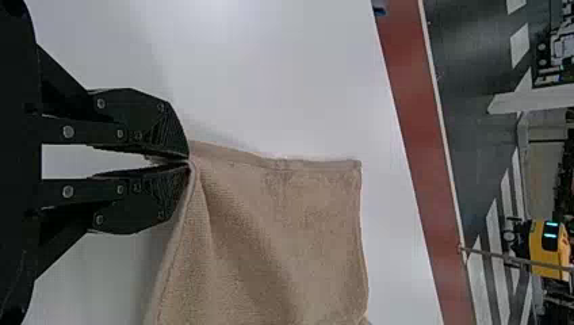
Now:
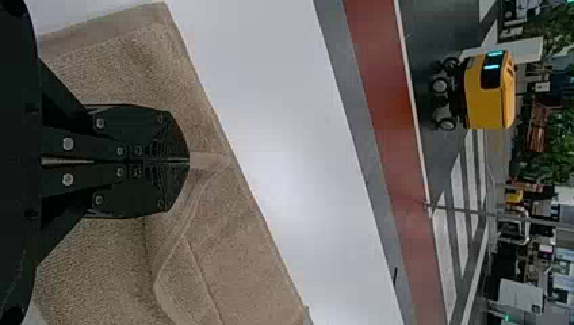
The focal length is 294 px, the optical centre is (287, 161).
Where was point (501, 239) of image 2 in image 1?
[548, 298]
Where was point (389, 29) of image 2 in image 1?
[421, 70]
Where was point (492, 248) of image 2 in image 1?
[537, 309]
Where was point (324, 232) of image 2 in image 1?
[379, 217]
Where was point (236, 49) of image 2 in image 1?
[325, 55]
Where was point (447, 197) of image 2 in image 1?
[483, 240]
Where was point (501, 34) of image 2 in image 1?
[536, 81]
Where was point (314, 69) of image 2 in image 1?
[376, 79]
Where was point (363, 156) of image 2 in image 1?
hidden
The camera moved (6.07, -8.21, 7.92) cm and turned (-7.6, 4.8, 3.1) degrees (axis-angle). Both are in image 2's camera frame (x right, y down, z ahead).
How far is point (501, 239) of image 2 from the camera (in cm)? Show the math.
Same point in image 1: (548, 298)
Lens distortion: small
With the camera's turn undone = (548, 298) rotated by (7.6, -4.8, -3.1) degrees = (502, 234)
Parallax in y = 234 - 239 = -5 px, too small to triangulate
Depth ≈ 730.8 cm
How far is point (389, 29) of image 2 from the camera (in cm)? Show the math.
Same point in image 1: (421, 70)
Lens distortion: small
With the camera's turn undone = (421, 70) rotated by (7.6, -4.8, -3.1) degrees = (392, 22)
Parallax in y = 22 - 29 = -7 px, too small to triangulate
Depth ≈ 242.6 cm
